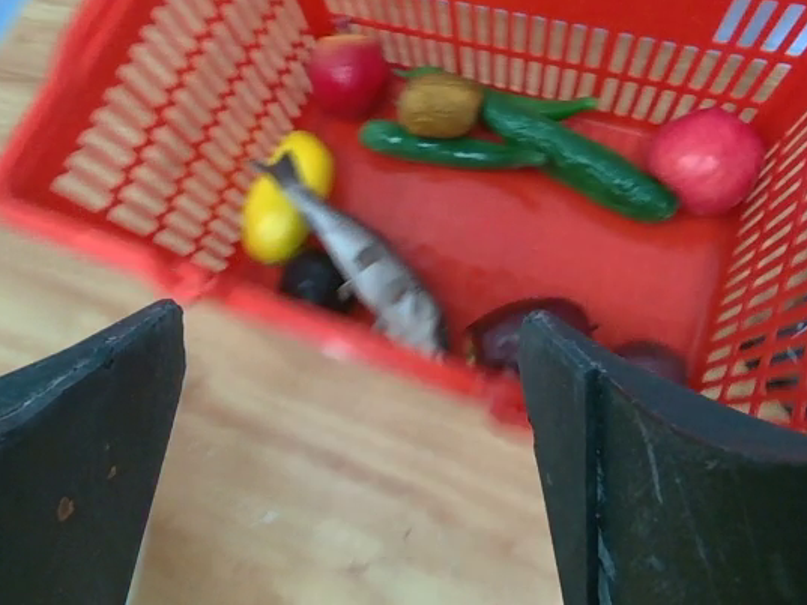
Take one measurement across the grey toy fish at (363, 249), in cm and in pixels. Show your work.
Actual size ≈ 3.8 cm
Edge pixels: (340, 269), (379, 237)
Apparent size = √((379 − 340)² + (269 − 237)²) = 50 px
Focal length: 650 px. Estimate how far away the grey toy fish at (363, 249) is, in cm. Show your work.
Depth = focal length × actual size ÷ apparent size = 650 × 3.8 ÷ 50 = 49.4 cm
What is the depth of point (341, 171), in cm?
57.4
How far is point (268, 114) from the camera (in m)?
0.549
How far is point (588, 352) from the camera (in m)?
0.110
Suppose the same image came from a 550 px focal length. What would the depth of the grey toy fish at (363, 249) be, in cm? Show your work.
Depth = focal length × actual size ÷ apparent size = 550 × 3.8 ÷ 50 = 41.8 cm
